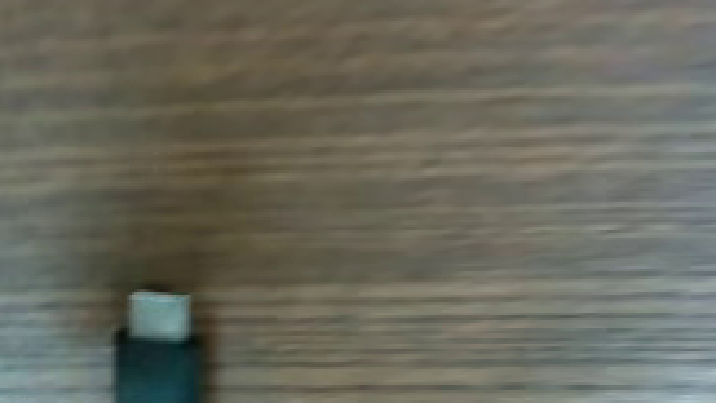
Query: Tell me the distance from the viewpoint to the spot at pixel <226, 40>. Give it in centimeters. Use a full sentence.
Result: The z-distance from the camera to the spot at pixel <226, 40> is 10.6 cm.
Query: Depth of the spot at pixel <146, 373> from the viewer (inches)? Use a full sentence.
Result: Measured from the camera, the spot at pixel <146, 373> is 4.4 in away.
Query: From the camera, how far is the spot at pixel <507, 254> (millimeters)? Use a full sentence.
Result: From the viewpoint of this photo, the spot at pixel <507, 254> is 116 mm away.
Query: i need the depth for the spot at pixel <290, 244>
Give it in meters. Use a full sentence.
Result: From the viewpoint of this photo, the spot at pixel <290, 244> is 0.113 m away.
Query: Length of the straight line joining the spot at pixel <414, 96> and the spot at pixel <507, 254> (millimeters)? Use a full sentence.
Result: The straight-line distance between the spot at pixel <414, 96> and the spot at pixel <507, 254> is 24 mm.
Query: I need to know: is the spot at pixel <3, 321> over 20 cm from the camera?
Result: no
